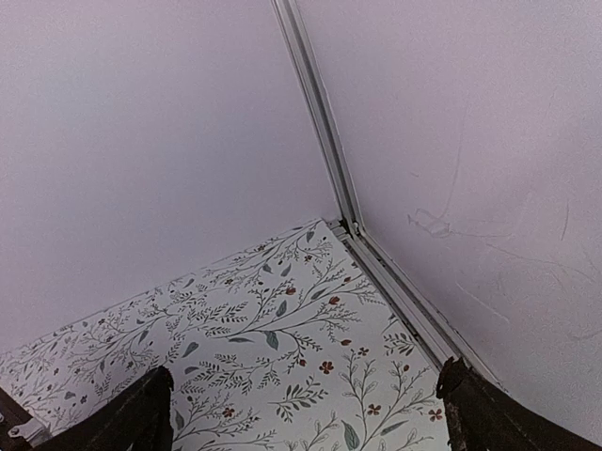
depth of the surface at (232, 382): 36cm
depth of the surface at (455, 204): 27cm
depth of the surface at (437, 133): 25cm
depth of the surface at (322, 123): 51cm
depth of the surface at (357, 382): 31cm
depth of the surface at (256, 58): 46cm
